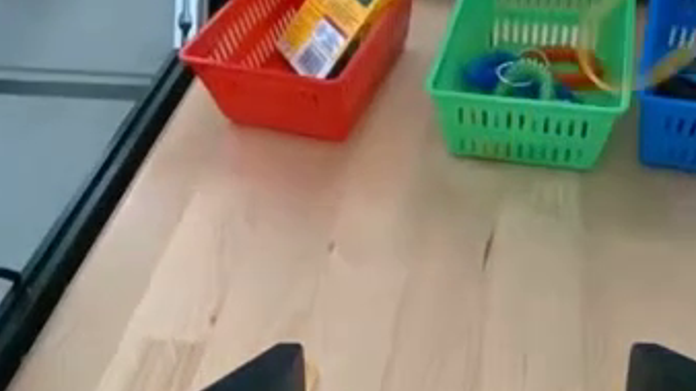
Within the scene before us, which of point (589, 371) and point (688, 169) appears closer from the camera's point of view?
point (589, 371)

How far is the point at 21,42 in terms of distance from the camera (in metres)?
2.264

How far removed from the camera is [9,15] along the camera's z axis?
2.408 m

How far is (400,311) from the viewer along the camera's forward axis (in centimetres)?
34.4

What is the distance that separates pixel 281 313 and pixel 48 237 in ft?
0.525

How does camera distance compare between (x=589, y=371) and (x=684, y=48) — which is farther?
(x=684, y=48)

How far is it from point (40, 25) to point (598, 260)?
7.696 feet

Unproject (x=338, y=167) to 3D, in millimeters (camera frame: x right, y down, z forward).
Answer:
(-4, -17, 432)

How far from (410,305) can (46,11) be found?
93.83 inches

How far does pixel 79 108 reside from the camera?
1.961 metres

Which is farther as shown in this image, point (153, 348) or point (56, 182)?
point (56, 182)

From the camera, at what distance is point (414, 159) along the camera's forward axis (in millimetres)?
428

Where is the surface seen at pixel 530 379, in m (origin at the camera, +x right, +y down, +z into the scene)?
(0.087, 0.088, 0.306)

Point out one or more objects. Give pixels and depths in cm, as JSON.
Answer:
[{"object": "green basket", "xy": [534, 77], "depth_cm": 41.4}]

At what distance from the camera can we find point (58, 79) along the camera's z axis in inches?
81.68

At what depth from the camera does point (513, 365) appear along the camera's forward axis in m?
0.313

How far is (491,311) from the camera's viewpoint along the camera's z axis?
33.6 cm

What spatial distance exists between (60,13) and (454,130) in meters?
2.273
